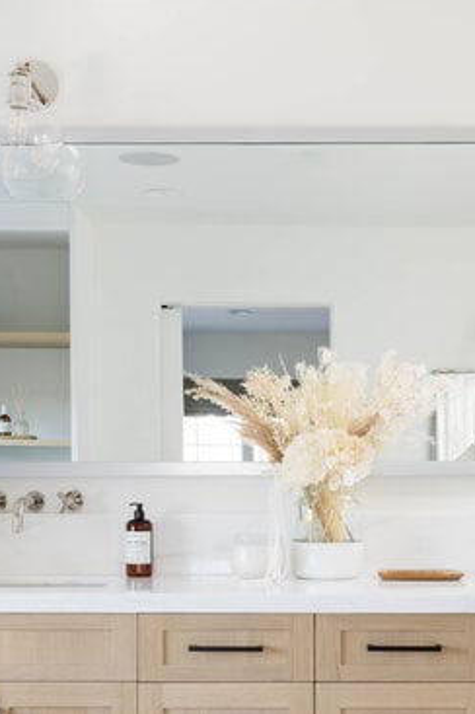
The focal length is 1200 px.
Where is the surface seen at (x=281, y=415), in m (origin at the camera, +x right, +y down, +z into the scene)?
(0.11, 0.15, 2.99)

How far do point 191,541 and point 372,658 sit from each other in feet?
2.51

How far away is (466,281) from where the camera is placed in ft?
10.4

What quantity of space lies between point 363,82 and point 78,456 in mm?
1231

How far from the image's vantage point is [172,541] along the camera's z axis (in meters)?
3.17

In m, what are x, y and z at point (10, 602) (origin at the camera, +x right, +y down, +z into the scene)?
(-0.49, 0.53, 2.60)

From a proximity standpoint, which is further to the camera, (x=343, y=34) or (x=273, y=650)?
(x=343, y=34)

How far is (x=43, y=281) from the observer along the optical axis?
3241 mm

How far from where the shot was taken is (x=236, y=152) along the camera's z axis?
10.6 feet

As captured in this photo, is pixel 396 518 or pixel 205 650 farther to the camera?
pixel 396 518

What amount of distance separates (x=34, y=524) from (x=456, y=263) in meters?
1.31

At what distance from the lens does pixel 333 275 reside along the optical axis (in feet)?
10.5

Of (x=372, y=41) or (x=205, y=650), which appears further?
(x=372, y=41)

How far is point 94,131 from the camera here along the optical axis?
3.26 meters

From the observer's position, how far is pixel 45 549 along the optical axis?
317 cm

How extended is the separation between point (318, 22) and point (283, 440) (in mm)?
1116

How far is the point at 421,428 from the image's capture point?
314cm

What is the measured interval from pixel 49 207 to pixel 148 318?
383 millimetres

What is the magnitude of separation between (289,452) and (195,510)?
1.44 ft

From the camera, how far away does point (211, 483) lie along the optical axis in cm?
318

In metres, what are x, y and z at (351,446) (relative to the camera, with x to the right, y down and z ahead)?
(0.27, 0.21, 2.84)
